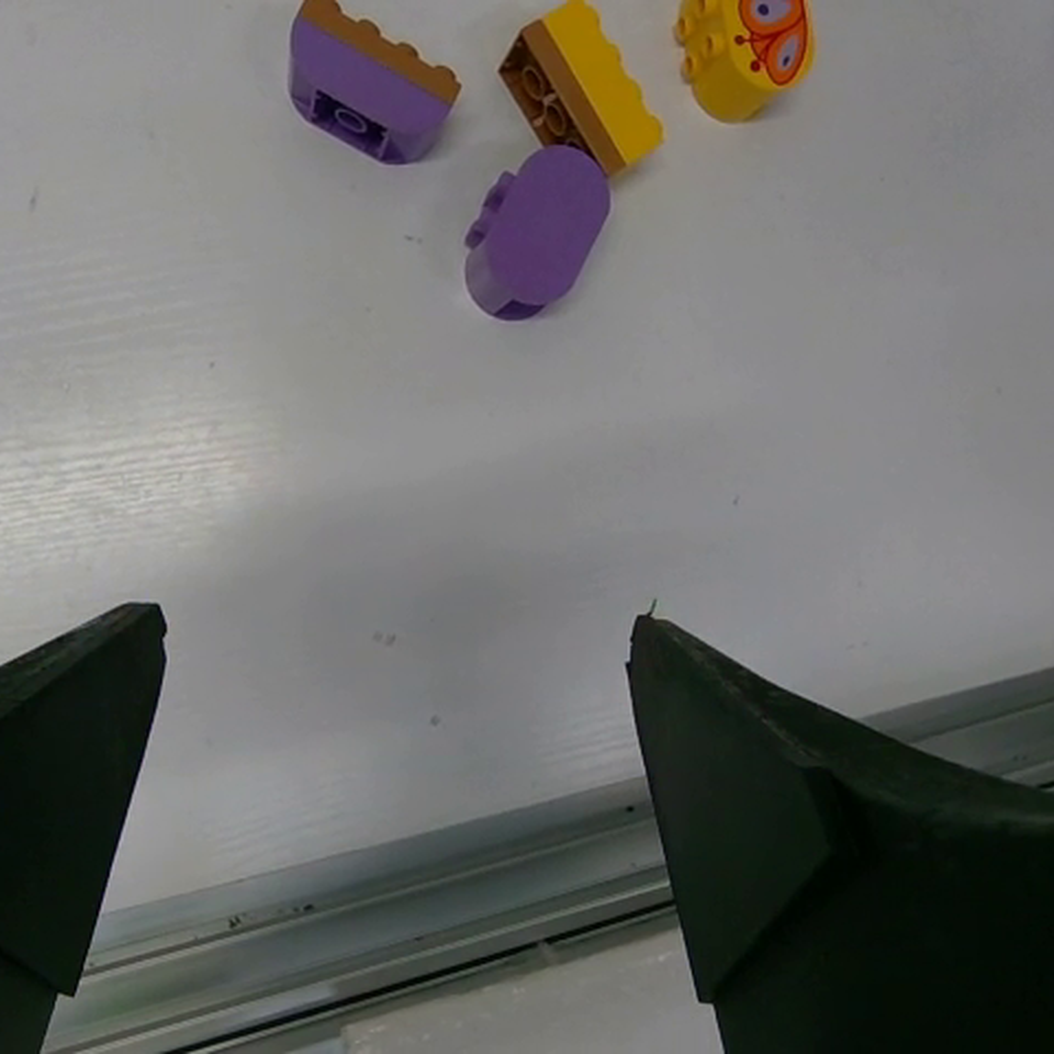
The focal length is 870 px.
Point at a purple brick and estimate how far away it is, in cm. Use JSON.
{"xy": [530, 240], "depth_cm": 32.2}
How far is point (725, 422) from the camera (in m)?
0.374
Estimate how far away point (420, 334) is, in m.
0.347
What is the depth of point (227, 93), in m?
0.329
